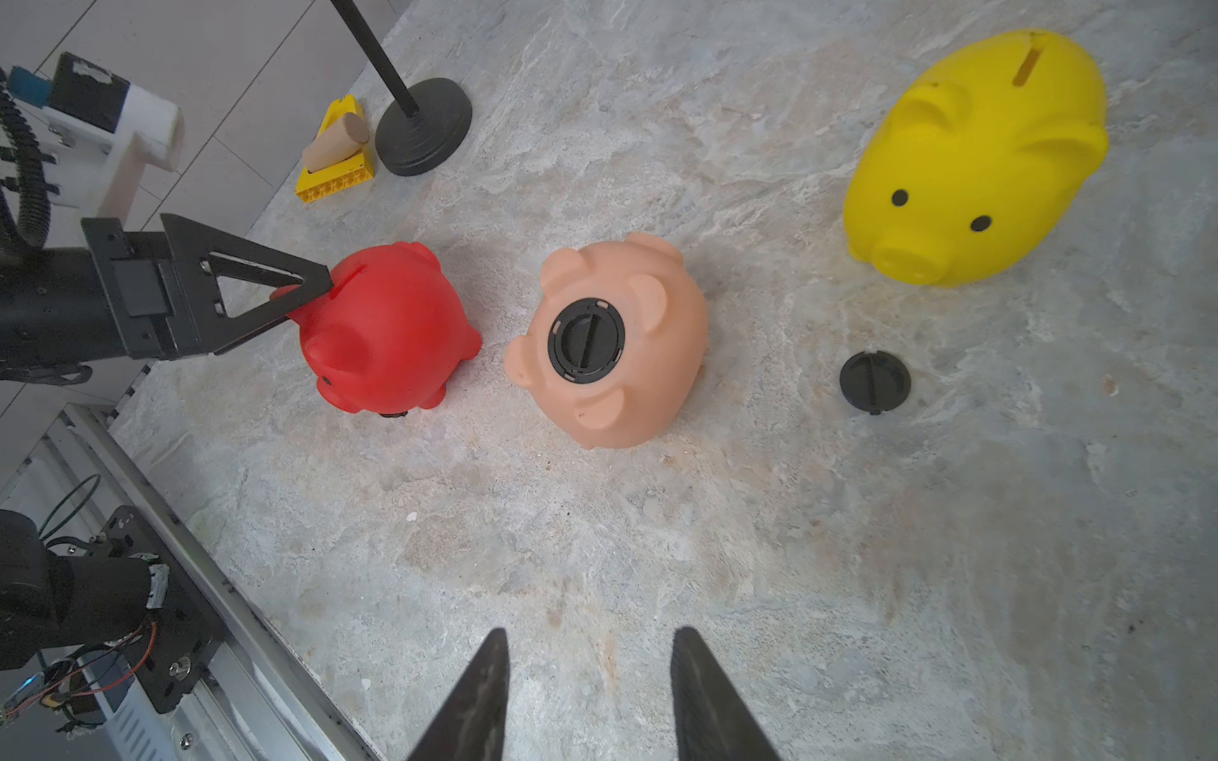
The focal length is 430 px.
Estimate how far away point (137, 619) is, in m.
0.34
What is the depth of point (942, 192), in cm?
20.7
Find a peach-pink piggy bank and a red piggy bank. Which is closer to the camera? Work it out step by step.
Peach-pink piggy bank: pixel (606, 357), depth ≈ 22.5 cm
Red piggy bank: pixel (387, 334), depth ≈ 29.5 cm
Compare the depths: 22.5 < 29.5
Closer: peach-pink piggy bank
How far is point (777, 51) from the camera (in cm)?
37.4
